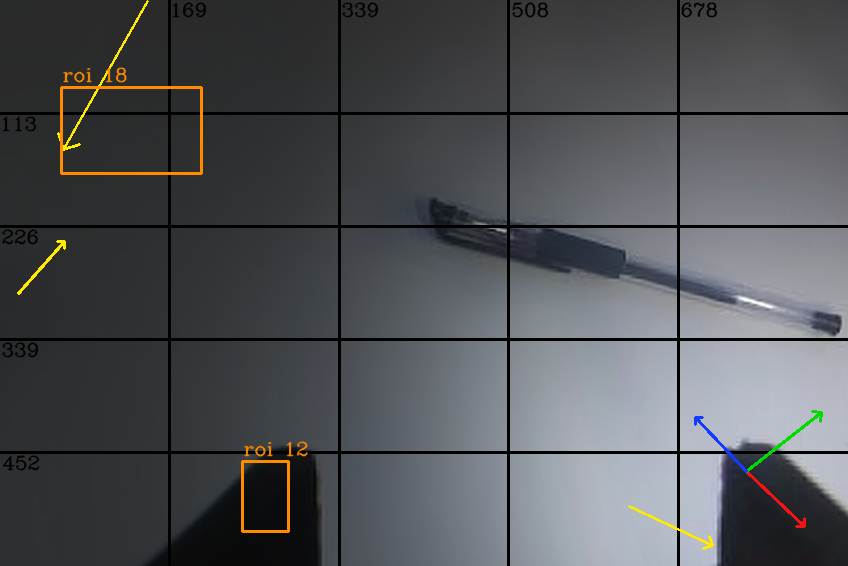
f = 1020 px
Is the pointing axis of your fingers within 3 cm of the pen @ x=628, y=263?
No
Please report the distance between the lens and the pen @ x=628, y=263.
34.8 cm
